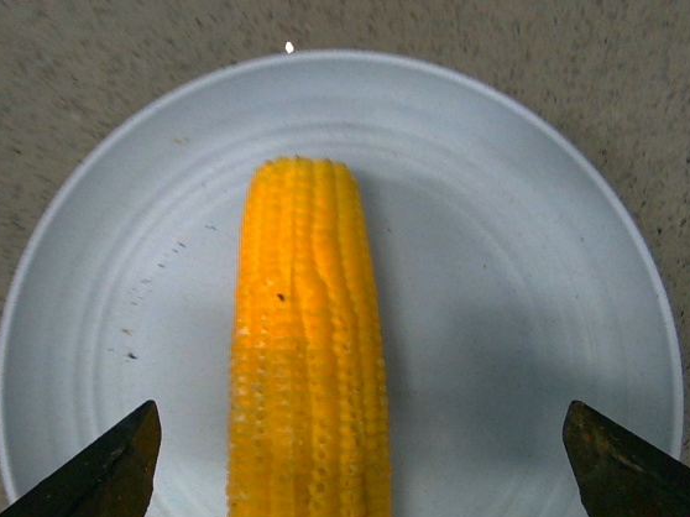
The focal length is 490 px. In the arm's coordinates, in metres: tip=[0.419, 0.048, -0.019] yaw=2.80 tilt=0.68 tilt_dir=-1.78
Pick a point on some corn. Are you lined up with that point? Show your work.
Corn: pixel (308, 463)
Going straight down, the gripper lands at: (352, 403)
Error right in the image ~ -0.011 m
Error up in the image ~ -0.016 m
Image right, in the arm's axes = (cos(yaw), sin(yaw)) = (cos(2.80), sin(2.80)) = (-0.942, 0.335)
Image up, in the arm's axes = (-sin(yaw), cos(yaw)) = (-0.335, -0.942)
Move = error right * image right + error up * image up = -0.011 * (-0.942, 0.335) + (-0.016) * (-0.335, -0.942) = (0.016, 0.011) m
Goal = tip + move = (0.419, 0.048) + (0.016, 0.011) = (0.435, 0.059) m
Length of the move = sqrt(0.016**2 + 0.011**2) = 0.019 m
Lined up (within 0.02 m)? 0.019 < 0.02, so yes
